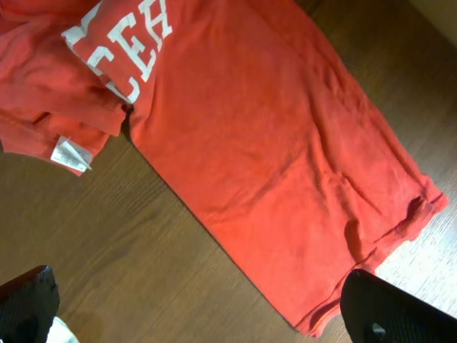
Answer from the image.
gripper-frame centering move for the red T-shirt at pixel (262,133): 6.7 cm to the right, then 3.2 cm down
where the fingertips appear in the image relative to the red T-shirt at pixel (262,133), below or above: below
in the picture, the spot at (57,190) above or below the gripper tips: above
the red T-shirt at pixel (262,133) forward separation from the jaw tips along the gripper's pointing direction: 25.3 cm
